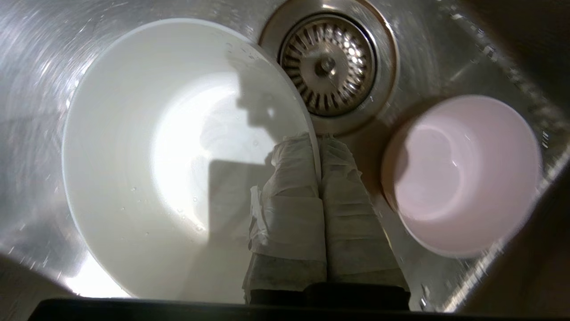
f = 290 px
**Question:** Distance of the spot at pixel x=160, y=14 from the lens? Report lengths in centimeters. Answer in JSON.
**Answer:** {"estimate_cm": 25.0}

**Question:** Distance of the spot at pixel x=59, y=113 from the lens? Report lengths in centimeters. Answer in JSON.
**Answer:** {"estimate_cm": 25.4}

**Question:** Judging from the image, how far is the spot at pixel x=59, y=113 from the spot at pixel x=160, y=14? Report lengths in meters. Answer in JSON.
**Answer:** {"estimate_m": 0.126}

